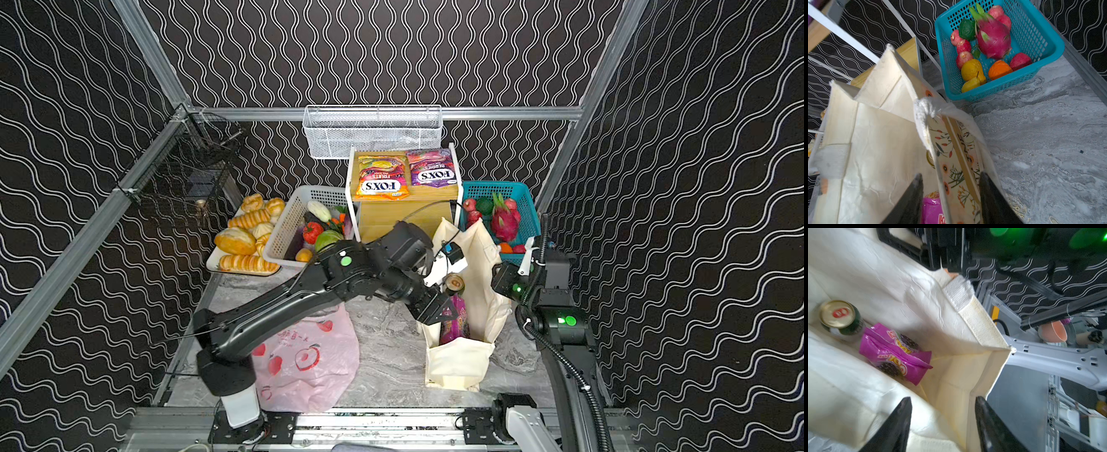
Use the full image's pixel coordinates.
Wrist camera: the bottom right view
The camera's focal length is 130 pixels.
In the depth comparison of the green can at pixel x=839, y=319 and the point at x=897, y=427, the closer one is the point at x=897, y=427.
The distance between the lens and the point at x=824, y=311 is 8.0 in.
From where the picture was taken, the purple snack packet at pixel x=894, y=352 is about 8.6 in away.
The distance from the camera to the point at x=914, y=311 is 9.5 in.
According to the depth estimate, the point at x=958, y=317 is 6.7 in from the camera.
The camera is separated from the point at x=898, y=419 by 2.8 in.
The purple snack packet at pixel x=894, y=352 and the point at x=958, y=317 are 5.4 in apart.
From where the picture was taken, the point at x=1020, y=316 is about 25.3 in away.
